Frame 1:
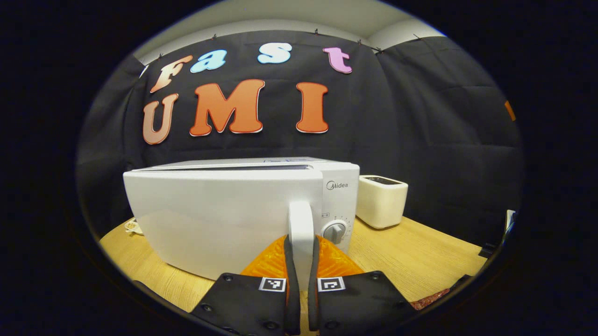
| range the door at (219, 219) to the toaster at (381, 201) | 0.395 metres |
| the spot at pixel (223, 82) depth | 0.549 metres |
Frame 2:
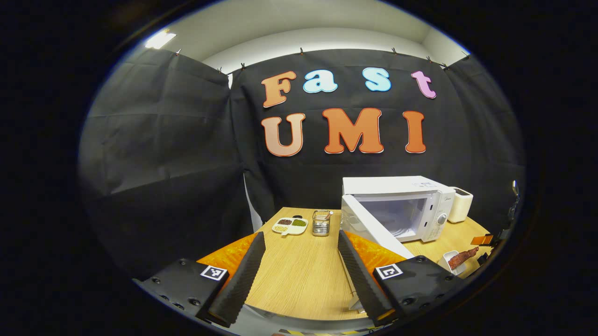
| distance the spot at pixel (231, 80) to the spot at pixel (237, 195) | 1.167 metres |
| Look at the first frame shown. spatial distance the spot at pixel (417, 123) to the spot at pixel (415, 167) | 0.304 metres |
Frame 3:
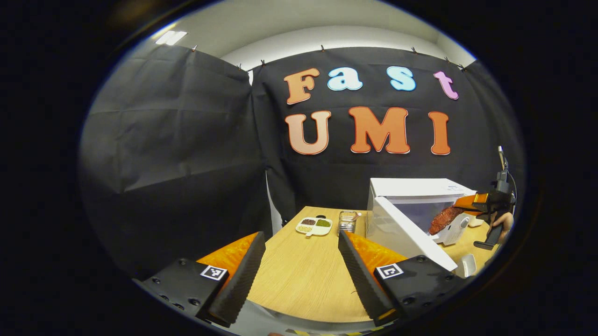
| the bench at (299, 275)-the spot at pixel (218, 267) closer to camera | The spot at pixel (218, 267) |
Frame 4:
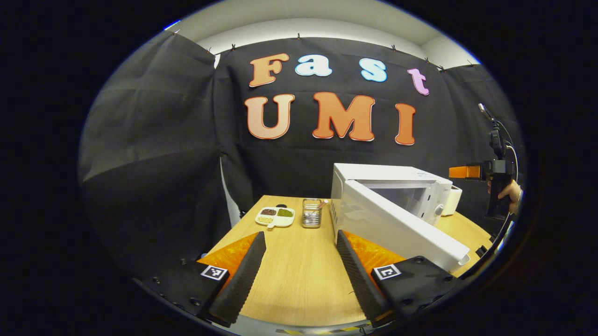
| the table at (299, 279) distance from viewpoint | 0.283 metres |
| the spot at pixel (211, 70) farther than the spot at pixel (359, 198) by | 0.417 metres |
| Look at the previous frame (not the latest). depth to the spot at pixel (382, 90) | 0.687 metres |
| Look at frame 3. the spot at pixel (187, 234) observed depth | 0.501 metres |
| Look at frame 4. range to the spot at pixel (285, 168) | 0.898 metres |
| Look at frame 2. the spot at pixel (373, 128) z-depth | 0.773 metres |
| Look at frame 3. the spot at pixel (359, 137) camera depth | 0.799 metres |
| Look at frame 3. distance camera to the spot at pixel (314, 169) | 0.968 metres |
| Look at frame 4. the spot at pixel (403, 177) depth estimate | 0.360 metres |
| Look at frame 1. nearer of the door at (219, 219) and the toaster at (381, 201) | The door |
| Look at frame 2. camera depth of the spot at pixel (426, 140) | 0.667 metres |
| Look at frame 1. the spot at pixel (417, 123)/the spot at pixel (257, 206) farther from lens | The spot at pixel (417, 123) |
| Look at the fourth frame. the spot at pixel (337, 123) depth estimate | 0.780 metres |
